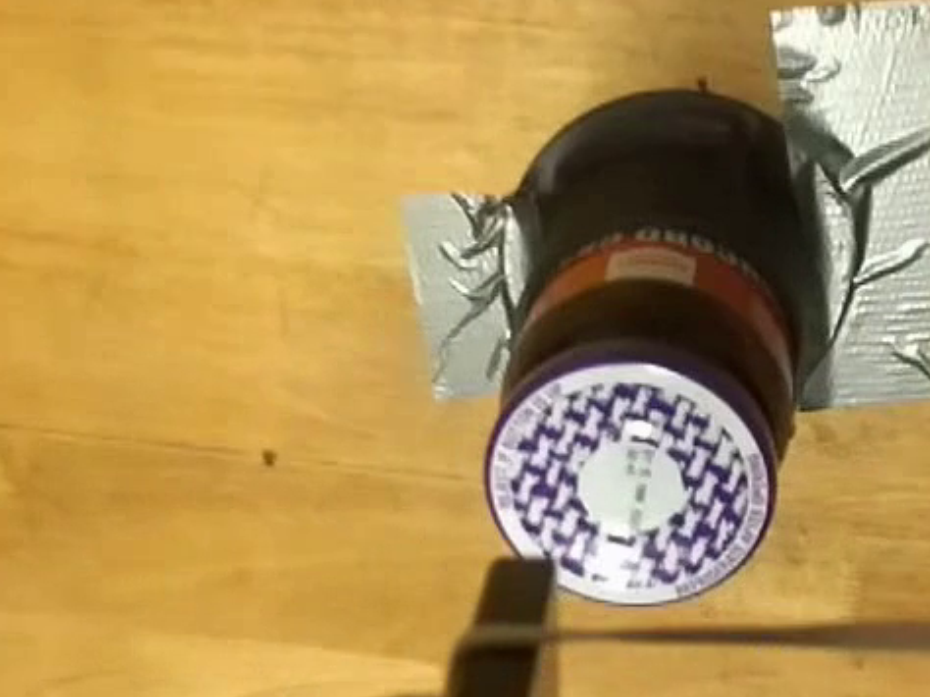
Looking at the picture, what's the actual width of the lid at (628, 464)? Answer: 2.5 in
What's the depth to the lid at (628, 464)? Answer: 12.6 in
